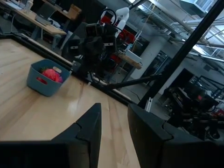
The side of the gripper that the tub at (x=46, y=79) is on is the left.
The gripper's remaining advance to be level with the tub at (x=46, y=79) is 30.4 cm.
